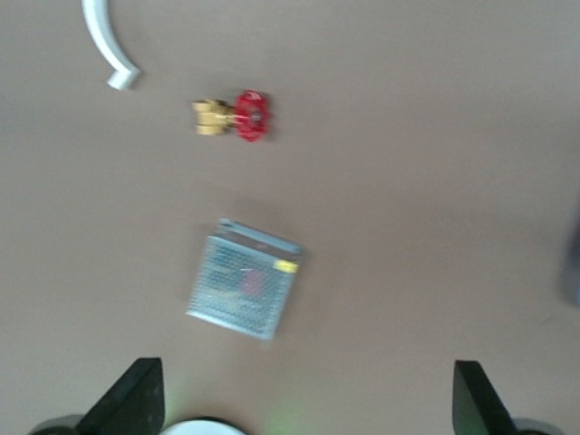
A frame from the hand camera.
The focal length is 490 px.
**Is point <433, 419> nearer to the camera than point <508, 5>, or the other way round?**
point <508, 5>

**Between point <507, 23> and point <128, 312>, what's closest to the camera?**
point <507, 23>

**Estimate, in the real 3D scene, the distance from point <485, 133> to point <565, 77>. (Unit: centimeters) Roughly is fine. Number only.**
9

**How far from the camera would you say point <485, 133> is, in centimeters? Roughly is fine. Number only.**
49

